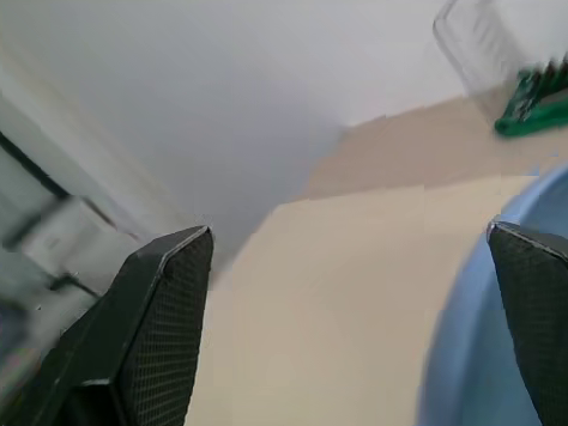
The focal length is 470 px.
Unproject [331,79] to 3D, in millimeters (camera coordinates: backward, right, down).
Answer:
(-804, 81, -228)

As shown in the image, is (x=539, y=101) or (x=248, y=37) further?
(x=248, y=37)

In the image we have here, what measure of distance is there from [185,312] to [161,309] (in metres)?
0.011

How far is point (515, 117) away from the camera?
0.532 metres

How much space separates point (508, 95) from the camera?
0.592m

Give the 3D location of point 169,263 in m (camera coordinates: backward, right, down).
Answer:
(-0.077, -0.018, 0.008)

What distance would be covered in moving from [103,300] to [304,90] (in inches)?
32.15

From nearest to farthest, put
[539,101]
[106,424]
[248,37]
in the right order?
[106,424] → [539,101] → [248,37]

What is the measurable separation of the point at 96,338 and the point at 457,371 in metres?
0.081

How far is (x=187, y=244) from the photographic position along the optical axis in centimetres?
8.8

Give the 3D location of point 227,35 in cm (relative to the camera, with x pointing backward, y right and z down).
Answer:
(-84.3, -10.1, -31.6)

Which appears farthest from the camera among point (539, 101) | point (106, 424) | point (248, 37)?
point (248, 37)

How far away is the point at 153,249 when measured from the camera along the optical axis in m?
0.082

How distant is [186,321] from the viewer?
0.274 ft

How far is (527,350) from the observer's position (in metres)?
0.084

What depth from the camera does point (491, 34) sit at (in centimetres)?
58.7

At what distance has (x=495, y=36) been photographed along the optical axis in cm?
58.9

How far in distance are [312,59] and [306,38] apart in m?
0.035

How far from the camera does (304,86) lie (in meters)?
0.842

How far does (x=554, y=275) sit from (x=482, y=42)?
1.946ft
